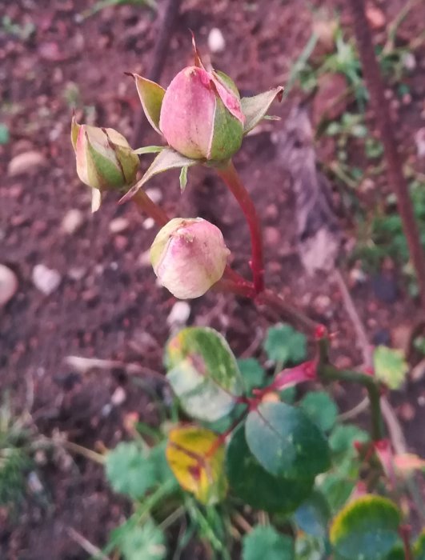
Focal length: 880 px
true width of the green rose bud at [103, 158] - 1.5 centimetres.
true width of the rose bud at [202, 114] - 2.3 centimetres.
true width of the green leaf at [203, 373] - 2.3 centimetres.
